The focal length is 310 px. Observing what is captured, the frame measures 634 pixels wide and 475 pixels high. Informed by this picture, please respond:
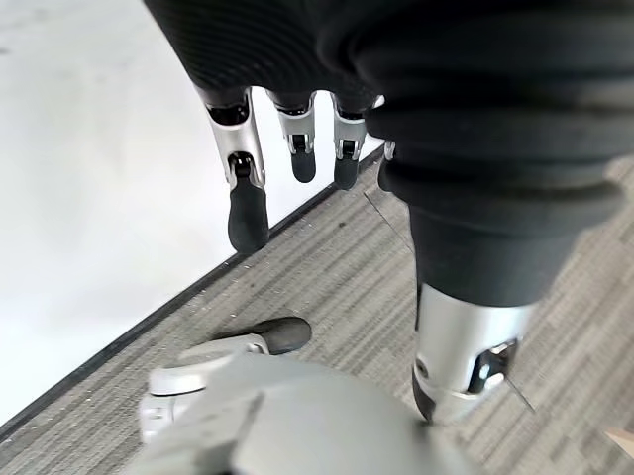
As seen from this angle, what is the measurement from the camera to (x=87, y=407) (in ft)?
1.662

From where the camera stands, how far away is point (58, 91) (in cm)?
27.0

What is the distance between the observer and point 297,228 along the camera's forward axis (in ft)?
2.057

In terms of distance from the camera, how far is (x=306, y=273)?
2.031 ft

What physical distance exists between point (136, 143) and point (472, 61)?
1.243 ft

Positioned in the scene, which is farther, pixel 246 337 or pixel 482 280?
pixel 246 337

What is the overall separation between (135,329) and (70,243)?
215 mm

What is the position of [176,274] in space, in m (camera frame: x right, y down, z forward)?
(-0.244, 0.032, 0.515)

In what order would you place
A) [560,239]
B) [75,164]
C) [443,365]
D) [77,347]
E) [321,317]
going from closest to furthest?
[560,239] → [443,365] → [75,164] → [77,347] → [321,317]

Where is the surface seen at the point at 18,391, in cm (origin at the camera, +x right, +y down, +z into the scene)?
(-44.9, 20.0, 45.1)

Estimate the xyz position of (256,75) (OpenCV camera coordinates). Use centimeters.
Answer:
(-1.8, -4.7, 8.1)

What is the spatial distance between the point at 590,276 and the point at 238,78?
99.3 centimetres

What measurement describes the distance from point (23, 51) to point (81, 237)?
192mm

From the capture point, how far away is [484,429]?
2.173 feet

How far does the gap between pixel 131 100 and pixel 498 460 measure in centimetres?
88.8

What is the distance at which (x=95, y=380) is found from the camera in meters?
0.516

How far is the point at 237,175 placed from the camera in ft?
0.415

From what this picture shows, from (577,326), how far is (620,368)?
0.167 metres

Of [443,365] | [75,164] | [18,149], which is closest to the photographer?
[443,365]

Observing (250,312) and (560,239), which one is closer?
(560,239)

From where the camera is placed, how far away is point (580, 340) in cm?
74.9

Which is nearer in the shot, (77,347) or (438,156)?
(438,156)

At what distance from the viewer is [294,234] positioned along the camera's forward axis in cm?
62.4
